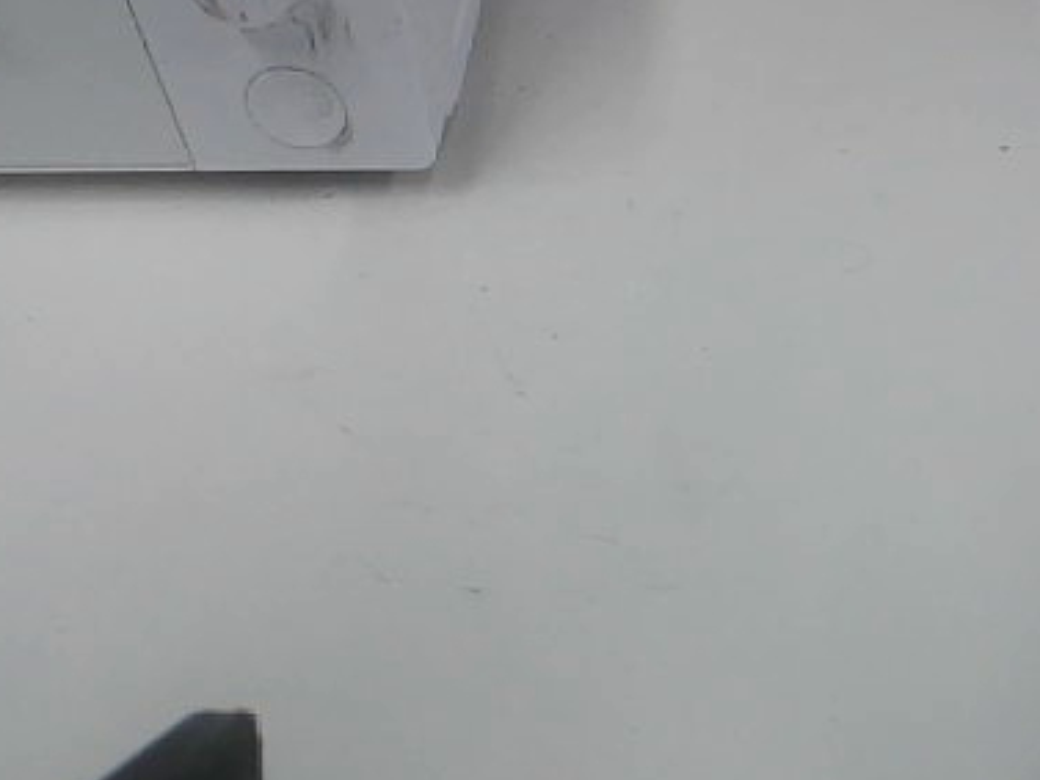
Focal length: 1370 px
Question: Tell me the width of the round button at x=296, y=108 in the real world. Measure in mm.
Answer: 36 millimeters

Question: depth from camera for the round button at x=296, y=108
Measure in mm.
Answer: 502 millimeters

